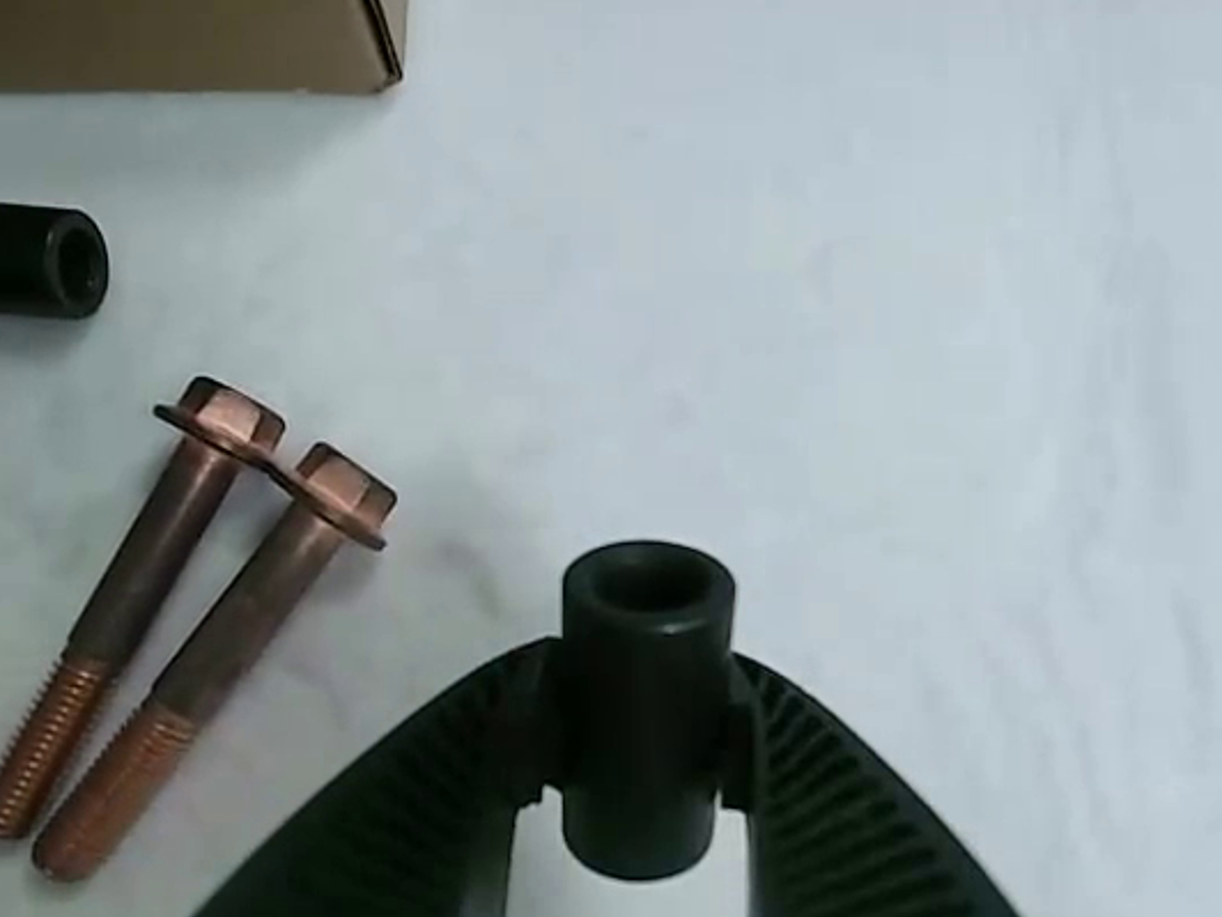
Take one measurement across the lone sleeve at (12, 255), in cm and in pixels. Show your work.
Actual size ≈ 1.7 cm
Opposite edges: (8, 312), (17, 204)
Size in pixels = √((17 - 8)² + (312 - 204)²) = 108 px
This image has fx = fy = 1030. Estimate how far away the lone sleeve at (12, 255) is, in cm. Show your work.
Depth = focal length × actual size / size in pixels = 1030 × 1.7 / 108 = 16.2 cm
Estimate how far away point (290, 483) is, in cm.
15.7
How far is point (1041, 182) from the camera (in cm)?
18.4
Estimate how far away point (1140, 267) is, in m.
0.181
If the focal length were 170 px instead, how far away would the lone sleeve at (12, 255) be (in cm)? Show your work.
Depth = focal length × actual size / size in pixels = 170 × 1.7 / 108 = 2.7 cm
